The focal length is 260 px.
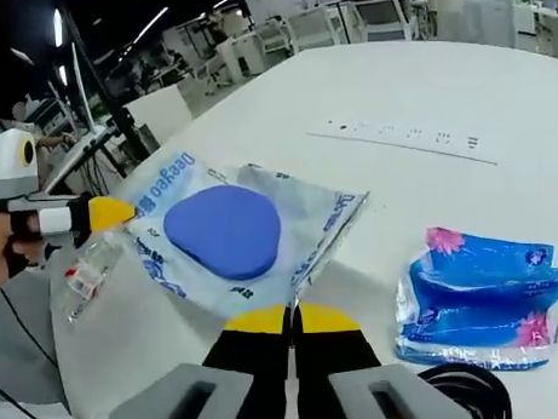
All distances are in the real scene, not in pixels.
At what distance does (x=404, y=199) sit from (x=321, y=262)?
15.1cm

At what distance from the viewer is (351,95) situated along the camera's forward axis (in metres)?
0.44

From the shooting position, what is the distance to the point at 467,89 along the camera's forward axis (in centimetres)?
32.5

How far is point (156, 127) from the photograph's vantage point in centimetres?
183.3

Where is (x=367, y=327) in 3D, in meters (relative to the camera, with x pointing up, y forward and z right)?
(-0.089, 0.169, 0.065)

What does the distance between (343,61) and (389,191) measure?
1.844 feet

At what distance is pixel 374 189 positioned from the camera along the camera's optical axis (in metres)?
0.26

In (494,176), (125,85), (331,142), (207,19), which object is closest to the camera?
(494,176)

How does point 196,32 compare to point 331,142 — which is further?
point 196,32

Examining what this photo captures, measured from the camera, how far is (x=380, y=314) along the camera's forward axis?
17.2 cm

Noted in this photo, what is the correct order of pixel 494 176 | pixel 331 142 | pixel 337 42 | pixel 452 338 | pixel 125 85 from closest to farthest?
1. pixel 452 338
2. pixel 494 176
3. pixel 331 142
4. pixel 337 42
5. pixel 125 85

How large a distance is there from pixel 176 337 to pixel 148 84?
5469 mm

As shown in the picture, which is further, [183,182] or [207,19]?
[207,19]

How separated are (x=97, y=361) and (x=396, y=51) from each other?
0.92 metres

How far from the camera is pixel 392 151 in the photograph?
0.29 meters

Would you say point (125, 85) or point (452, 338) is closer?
point (452, 338)

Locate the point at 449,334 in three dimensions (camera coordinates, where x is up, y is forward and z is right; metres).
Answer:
(-0.090, 0.133, 0.117)

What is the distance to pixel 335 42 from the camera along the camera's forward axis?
6.916 ft

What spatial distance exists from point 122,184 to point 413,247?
0.66 meters

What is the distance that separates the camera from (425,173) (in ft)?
0.81

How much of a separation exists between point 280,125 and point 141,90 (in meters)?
5.20

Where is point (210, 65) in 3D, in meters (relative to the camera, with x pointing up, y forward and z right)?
(2.568, 3.982, -1.270)

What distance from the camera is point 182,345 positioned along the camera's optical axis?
0.693ft
